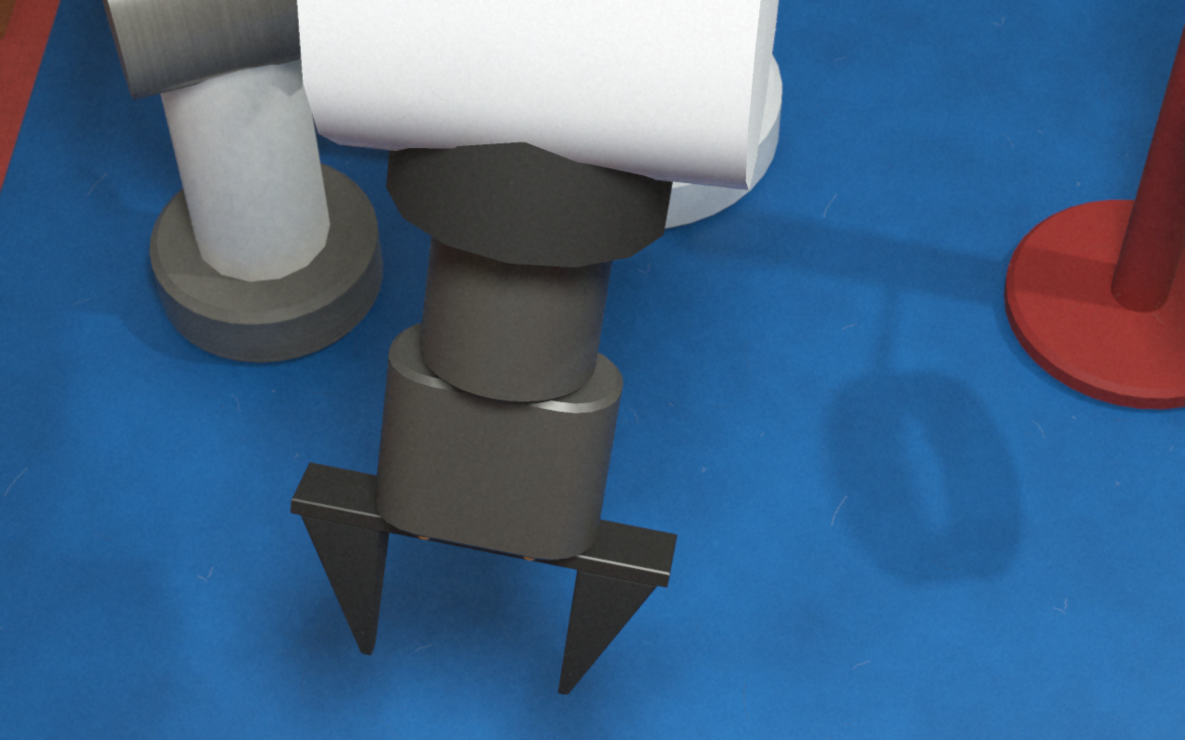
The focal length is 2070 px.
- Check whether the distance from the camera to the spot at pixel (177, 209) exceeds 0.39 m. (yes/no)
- yes
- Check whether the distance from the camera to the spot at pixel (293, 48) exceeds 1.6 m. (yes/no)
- no
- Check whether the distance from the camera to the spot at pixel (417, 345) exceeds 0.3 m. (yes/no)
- yes
